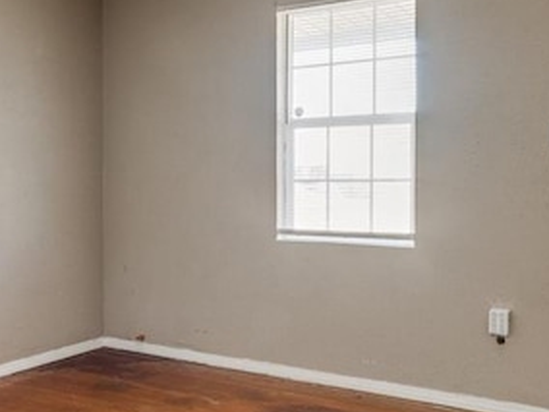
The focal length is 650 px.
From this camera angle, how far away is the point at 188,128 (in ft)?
13.0

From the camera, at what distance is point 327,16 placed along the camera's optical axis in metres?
3.57

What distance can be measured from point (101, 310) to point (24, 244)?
2.61 ft

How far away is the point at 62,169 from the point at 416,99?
7.12ft

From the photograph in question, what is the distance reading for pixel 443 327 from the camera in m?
3.24

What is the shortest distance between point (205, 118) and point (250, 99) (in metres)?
0.32

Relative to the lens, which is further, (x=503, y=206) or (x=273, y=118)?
(x=273, y=118)

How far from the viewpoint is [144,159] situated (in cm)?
413

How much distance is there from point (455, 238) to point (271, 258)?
1028 millimetres

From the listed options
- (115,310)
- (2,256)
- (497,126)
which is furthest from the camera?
(115,310)

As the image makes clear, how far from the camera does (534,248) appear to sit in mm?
3034

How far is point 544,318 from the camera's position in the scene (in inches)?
119

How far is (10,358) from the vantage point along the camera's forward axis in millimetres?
3691

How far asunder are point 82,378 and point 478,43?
270 centimetres

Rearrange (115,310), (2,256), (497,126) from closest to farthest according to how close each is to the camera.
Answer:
1. (497,126)
2. (2,256)
3. (115,310)

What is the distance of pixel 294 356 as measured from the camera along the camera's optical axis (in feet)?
11.9

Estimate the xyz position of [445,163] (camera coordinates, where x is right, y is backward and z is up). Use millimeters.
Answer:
(819, -3215, 211)

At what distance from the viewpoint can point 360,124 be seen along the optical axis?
3496 mm

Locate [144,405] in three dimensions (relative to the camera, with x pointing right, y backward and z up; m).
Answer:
(-0.64, -3.18, -0.96)

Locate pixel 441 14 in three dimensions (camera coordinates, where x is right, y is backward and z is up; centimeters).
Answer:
(80, -318, 93)

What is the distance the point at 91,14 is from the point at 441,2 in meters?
2.27

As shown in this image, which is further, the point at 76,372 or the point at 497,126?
the point at 76,372

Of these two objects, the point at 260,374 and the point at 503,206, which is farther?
the point at 260,374
